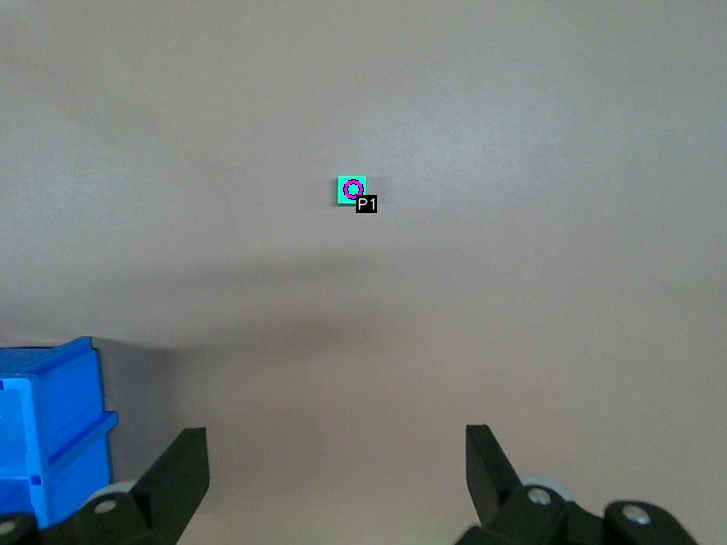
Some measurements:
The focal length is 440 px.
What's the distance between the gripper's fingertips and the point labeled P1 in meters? 0.432 metres
